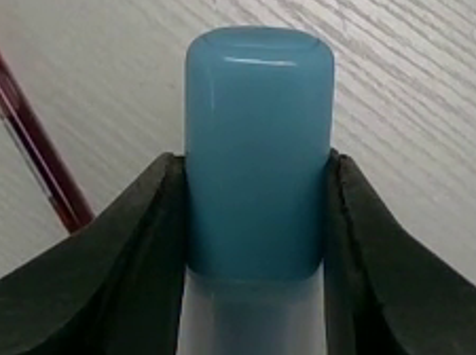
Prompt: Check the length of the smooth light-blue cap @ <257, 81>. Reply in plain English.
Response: Tip to tip, the smooth light-blue cap @ <257, 81> measures about 0.042m.

